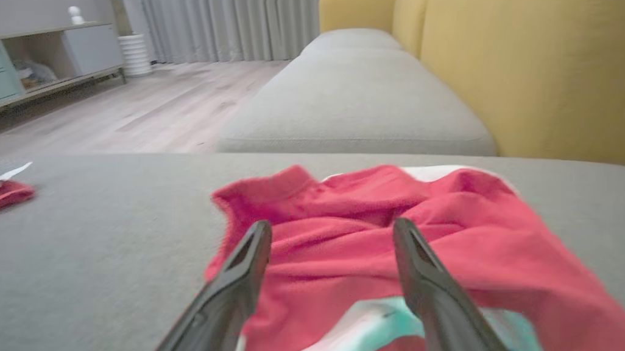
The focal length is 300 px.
[INFO] pixel x=84, y=20 z-depth: 274.7 centimetres
[INFO] pixel x=429, y=128 to pixel x=441, y=236 straight line: 42.9 centimetres
[INFO] camera depth of pixel x=363, y=307: 15.2 centimetres
[INFO] closest between pixel x=279, y=120 and pixel x=441, y=236: Pixel x=441, y=236
[INFO] pixel x=356, y=139 depth (from camera): 55.3 centimetres
[INFO] larger camera distance pixel x=305, y=331 or pixel x=429, y=128: Pixel x=429, y=128
